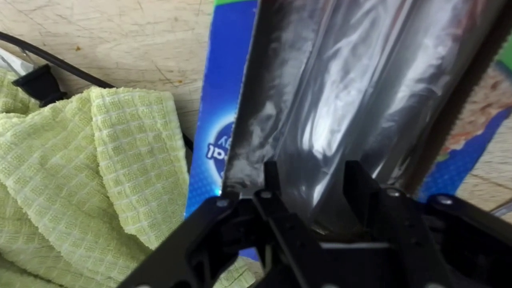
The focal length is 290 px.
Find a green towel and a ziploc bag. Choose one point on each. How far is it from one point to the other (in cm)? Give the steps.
Green towel: pixel (95, 176), depth ≈ 22.1 cm
Ziploc bag: pixel (358, 63), depth ≈ 13.4 cm
Gap in the image plane ≈ 17.9 cm
Depth gap = 22.1 − 13.4 = 8.7 cm
Distance = √(gap in the image plane² + depth gap²) = √(17.9² + 8.7²) = 19.9 cm
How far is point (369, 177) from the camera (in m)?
0.143
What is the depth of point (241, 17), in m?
0.116
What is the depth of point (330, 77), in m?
0.141
